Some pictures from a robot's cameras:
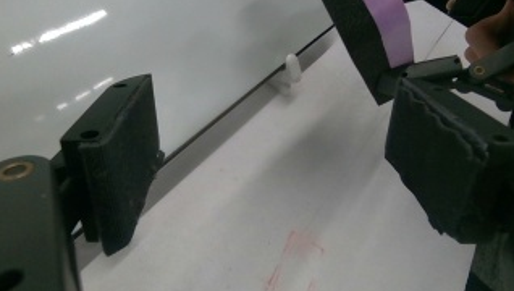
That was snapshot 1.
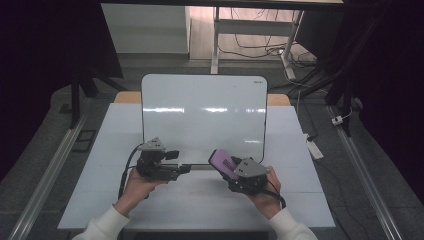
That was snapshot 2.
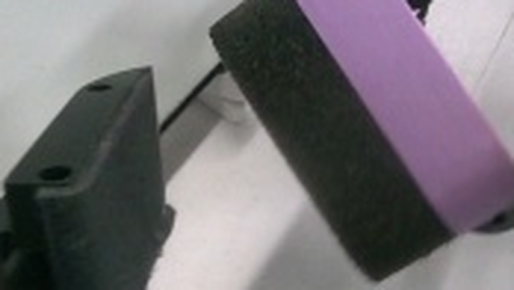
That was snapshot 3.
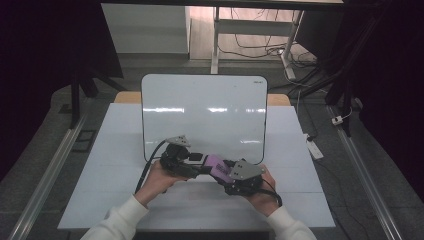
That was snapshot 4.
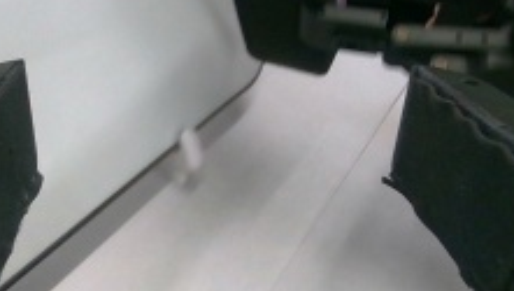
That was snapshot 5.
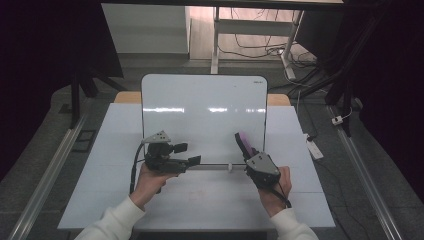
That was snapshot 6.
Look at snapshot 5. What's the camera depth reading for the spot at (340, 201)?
0.350 m
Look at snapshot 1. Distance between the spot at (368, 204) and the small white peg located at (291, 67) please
0.116 m
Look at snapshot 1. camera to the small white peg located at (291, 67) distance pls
0.267 m
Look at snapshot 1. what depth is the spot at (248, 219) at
0.223 m
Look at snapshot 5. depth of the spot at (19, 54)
0.174 m
